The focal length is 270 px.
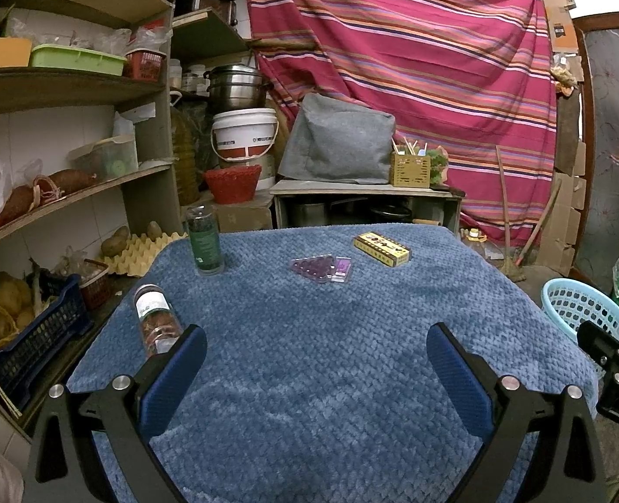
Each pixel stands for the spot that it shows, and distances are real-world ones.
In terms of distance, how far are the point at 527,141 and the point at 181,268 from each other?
73.50 inches

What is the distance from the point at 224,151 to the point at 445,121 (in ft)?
3.656

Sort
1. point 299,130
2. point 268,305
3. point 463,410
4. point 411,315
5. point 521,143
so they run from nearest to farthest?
1. point 463,410
2. point 411,315
3. point 268,305
4. point 299,130
5. point 521,143

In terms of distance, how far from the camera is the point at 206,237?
1.497 ft

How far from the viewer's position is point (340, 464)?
172 millimetres

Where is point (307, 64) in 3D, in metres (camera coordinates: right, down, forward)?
(-0.013, -0.908, 1.082)

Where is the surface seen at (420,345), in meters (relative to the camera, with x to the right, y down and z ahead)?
(0.137, 0.116, 0.298)

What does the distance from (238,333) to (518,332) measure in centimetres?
39.3

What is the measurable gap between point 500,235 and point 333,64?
1375mm

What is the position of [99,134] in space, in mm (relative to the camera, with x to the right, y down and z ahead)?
(-740, -409, 664)

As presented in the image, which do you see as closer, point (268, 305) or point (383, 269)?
point (268, 305)

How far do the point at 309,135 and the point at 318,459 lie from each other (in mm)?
1089

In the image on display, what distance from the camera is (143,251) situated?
77.5 centimetres

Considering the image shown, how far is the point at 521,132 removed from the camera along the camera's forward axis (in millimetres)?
1139

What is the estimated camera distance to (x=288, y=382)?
10.38 inches

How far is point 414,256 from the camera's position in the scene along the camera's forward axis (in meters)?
0.528

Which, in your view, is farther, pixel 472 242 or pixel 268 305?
pixel 472 242

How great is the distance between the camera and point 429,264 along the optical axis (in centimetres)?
49.3

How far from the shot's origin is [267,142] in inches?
43.56

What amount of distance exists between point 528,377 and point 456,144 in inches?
53.81

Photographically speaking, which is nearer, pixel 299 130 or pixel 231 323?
pixel 231 323

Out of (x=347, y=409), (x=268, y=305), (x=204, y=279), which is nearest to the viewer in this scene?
(x=347, y=409)

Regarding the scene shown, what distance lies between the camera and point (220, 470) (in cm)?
16.2
